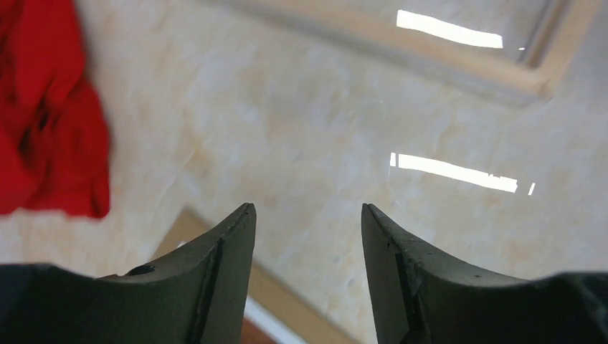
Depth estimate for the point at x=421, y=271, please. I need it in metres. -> Somewhere near 0.071 m.
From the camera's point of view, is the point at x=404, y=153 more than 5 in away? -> yes
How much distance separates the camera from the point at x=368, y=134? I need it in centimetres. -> It's 24.1 cm away.
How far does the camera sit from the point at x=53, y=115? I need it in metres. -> Maybe 0.243 m.
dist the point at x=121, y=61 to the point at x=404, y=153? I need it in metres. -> Close to 0.250 m.
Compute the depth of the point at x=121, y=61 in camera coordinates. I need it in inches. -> It's about 10.4 in away.
